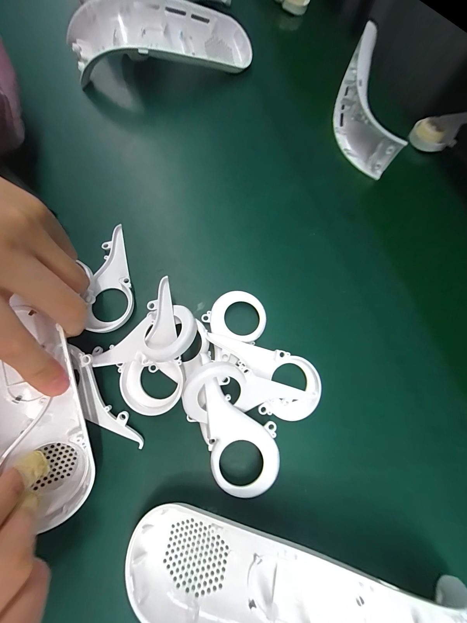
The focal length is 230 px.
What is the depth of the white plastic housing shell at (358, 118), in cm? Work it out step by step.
Opposite edges: (368, 21), (376, 180)
Actual size ~ 17.9 cm
Size in pixels = sqrt((376 - 368)**2 + (180 - 21)**2) = 159 px
Distance from the camera = focal length * actual size / size in pixels = 230 * 17.9 / 159 = 25.9 cm
